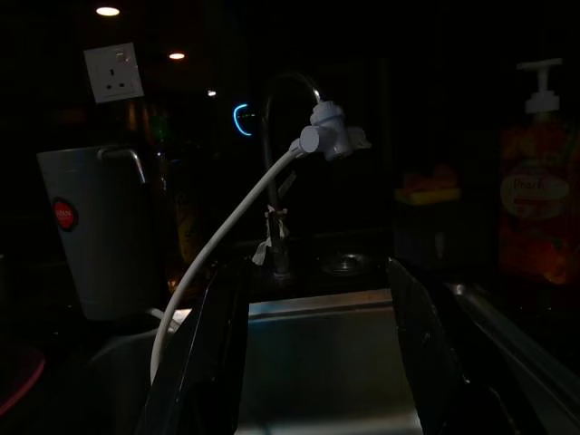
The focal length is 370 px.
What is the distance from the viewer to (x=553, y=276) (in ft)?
1.491

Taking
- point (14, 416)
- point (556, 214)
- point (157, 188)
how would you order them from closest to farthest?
point (14, 416) → point (556, 214) → point (157, 188)

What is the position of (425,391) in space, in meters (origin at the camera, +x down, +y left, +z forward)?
(0.039, -0.030, 0.078)

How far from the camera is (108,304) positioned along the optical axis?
511mm

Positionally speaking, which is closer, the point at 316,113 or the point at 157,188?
the point at 316,113

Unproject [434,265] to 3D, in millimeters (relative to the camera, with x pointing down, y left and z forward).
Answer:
(81, -223, 557)

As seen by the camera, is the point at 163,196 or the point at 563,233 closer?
the point at 563,233

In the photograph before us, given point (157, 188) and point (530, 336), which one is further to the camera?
point (157, 188)

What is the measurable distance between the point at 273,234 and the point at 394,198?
0.210 meters

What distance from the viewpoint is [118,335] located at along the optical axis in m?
0.535

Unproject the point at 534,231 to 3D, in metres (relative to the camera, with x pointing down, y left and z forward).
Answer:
(0.025, -0.312, 0.459)

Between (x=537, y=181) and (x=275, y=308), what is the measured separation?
38.2 centimetres

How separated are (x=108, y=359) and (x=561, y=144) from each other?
25.11 inches

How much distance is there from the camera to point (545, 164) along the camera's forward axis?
43.7 cm

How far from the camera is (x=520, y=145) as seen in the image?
457mm

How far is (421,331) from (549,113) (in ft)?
1.588

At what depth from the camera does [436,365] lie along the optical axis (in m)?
0.075

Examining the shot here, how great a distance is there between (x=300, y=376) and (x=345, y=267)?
0.587 feet

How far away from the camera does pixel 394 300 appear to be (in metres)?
0.104

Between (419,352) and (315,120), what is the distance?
0.349 metres

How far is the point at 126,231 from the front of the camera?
0.505 metres

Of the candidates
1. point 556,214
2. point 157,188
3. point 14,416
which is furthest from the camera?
point 157,188

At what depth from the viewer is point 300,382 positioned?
53.2 centimetres
